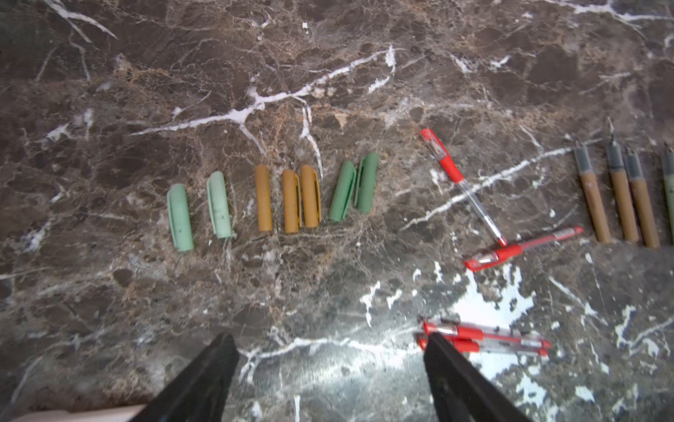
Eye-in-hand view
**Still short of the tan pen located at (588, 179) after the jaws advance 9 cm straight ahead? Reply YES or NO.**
YES

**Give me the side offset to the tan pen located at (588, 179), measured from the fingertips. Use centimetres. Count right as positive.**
30.2

